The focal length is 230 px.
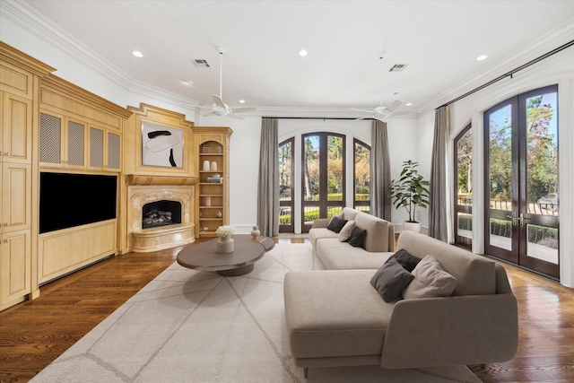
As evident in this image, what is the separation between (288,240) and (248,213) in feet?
4.53

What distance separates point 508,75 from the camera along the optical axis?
3.80 m

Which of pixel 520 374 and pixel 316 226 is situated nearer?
pixel 520 374

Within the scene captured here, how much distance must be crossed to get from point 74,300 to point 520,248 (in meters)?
6.40

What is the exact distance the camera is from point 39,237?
2.95 metres

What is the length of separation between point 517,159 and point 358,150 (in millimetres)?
3286

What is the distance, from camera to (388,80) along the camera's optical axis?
4484mm

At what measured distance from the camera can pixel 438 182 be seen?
17.4 ft

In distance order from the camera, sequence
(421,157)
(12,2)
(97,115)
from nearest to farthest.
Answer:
1. (12,2)
2. (97,115)
3. (421,157)

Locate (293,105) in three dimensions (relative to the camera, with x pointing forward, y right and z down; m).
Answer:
(5.88, 0.17, -2.19)

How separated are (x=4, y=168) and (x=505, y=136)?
7008 mm

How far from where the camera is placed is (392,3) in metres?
2.57

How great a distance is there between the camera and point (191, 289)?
2953 mm

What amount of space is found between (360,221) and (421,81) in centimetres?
317

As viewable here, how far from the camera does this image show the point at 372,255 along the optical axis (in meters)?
3.01

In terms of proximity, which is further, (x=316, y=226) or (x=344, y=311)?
(x=316, y=226)

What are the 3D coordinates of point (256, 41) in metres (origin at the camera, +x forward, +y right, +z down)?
(3.27, -0.43, -2.12)

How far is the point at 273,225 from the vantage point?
6.04 meters

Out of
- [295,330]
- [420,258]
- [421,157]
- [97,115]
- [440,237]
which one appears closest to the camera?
[295,330]

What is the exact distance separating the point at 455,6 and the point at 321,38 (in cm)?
154

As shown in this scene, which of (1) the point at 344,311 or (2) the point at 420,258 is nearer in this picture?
(1) the point at 344,311

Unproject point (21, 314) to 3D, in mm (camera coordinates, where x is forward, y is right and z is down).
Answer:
(2406, -2762, 1281)

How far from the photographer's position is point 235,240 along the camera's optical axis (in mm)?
3830
